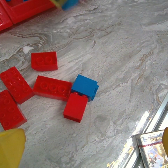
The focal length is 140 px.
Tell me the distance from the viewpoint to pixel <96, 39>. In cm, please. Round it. Roughly 33 centimeters.
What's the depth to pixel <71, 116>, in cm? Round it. Roughly 22 centimeters.
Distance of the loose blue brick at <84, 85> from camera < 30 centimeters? Yes.
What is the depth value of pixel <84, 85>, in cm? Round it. Roughly 24 centimeters.
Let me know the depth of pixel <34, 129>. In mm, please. Roughly 237 millimeters.
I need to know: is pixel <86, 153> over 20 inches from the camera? No.
